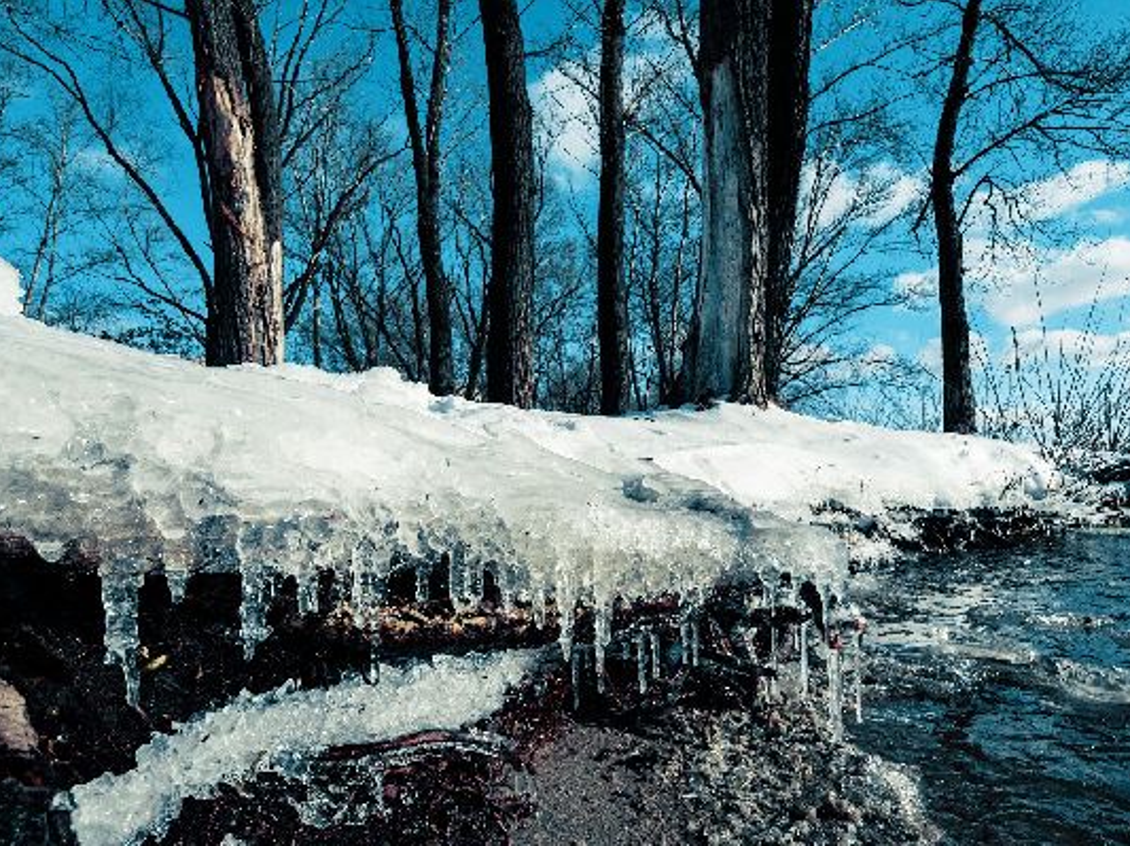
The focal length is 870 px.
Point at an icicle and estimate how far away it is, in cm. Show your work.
Pixel: (121, 622)
Opposite edges: (117, 562), (130, 702)
Size in pixels = √((130 - 117)² + (702 - 562)²) = 141 px
Real size ≈ 19.0 cm
Distance = focal length · real size / size in pixels = 870 · 19.0 / 141 = 117.2 cm
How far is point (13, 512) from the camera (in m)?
1.100
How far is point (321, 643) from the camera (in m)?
1.426
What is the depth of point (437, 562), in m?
1.489
